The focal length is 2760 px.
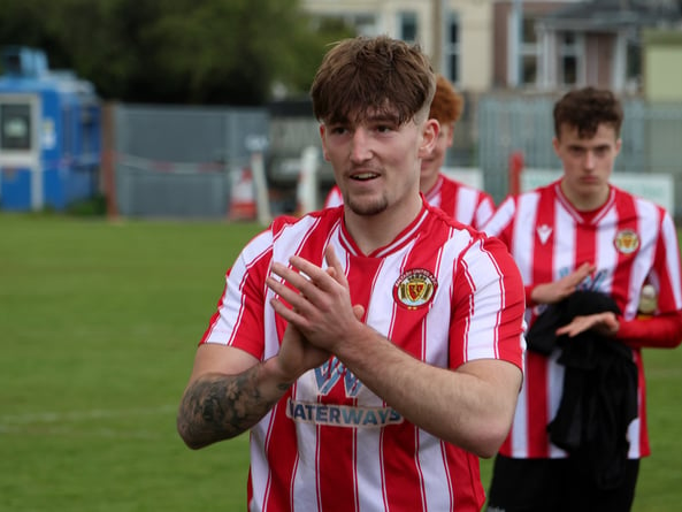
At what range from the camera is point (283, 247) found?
23.0 ft

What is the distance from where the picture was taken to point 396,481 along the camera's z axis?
22.0 feet

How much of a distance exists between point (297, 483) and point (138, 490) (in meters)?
9.06

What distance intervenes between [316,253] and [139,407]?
532 inches

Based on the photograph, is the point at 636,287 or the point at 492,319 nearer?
the point at 492,319

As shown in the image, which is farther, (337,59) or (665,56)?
(665,56)

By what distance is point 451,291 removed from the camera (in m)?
6.66

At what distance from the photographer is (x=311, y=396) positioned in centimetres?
676

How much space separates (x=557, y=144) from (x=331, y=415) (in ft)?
17.1

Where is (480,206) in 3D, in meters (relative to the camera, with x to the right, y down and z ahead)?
(0.66, -0.24, 13.15)

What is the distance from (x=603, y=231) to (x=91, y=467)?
6.02m

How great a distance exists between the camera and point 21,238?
50.4 metres

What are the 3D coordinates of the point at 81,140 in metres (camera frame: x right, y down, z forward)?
(-6.36, -2.81, 67.62)

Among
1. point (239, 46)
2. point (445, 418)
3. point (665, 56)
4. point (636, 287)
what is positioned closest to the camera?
point (445, 418)

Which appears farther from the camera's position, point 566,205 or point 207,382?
point 566,205

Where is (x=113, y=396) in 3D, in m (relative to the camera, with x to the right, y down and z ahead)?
(-1.75, 1.08, 21.20)

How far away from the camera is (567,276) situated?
11.2 m

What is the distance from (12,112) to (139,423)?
46.6 m

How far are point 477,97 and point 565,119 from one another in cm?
5325

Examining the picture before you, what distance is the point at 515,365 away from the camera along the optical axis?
649 cm

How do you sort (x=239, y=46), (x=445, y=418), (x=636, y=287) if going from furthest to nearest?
(x=239, y=46)
(x=636, y=287)
(x=445, y=418)

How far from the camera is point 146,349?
1009 inches

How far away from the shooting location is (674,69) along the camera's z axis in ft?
213
